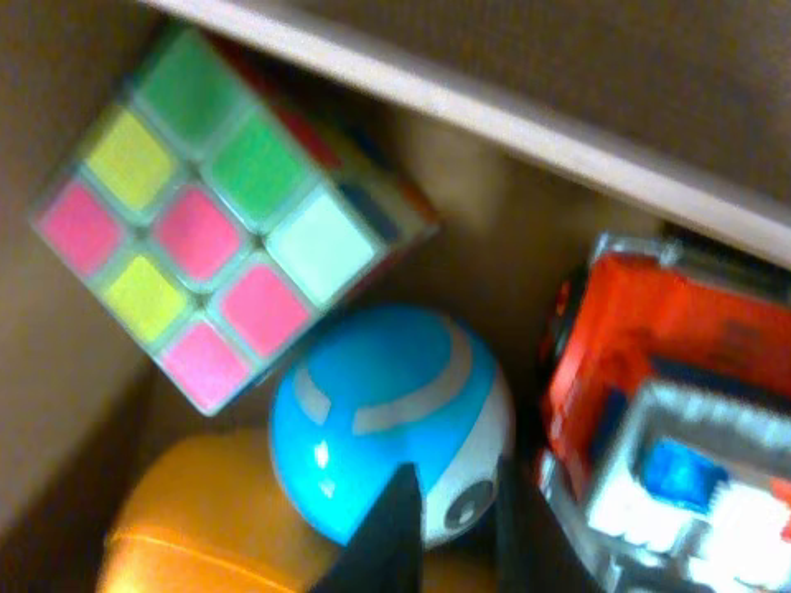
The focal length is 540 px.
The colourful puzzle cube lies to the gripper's left.
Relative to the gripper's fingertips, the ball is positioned 1.2 centimeters to the left, 0.0 centimeters up and 3.0 centimeters forward.
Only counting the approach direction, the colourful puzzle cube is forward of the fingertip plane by 4.1 centimeters.
